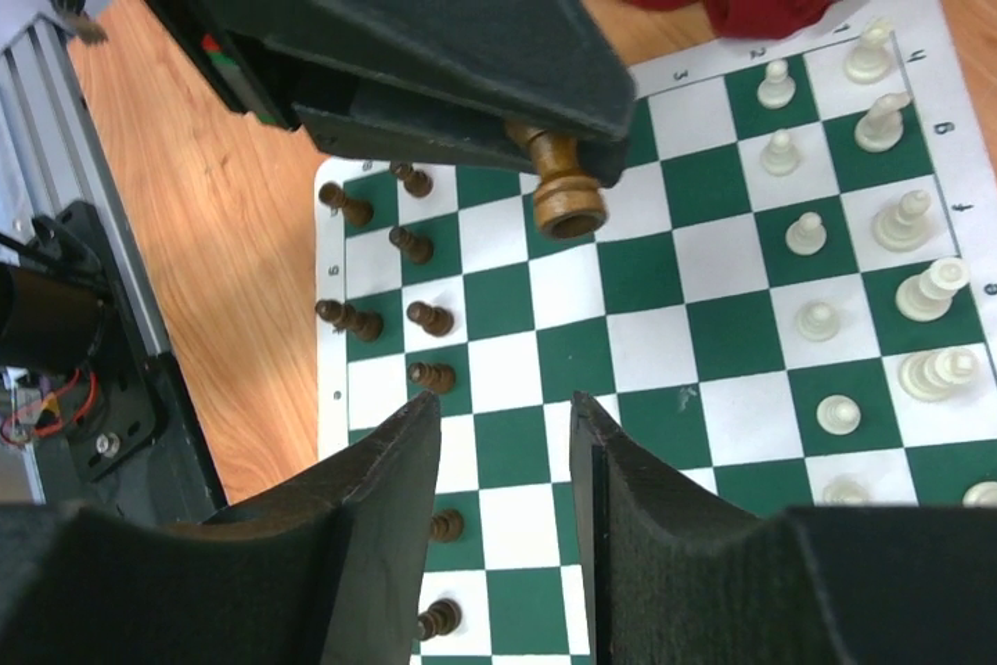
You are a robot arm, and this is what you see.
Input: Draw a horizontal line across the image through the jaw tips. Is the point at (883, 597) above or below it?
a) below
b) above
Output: a
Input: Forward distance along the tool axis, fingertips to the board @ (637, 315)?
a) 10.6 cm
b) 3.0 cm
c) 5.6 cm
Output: a
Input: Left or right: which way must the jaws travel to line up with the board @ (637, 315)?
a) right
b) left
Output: a
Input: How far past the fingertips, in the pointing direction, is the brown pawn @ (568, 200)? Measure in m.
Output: 0.010 m
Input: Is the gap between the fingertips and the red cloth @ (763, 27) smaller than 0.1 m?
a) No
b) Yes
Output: a
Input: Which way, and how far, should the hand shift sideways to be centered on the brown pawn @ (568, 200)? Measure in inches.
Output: 0.5 in right
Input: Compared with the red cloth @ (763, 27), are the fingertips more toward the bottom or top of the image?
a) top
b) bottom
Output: b
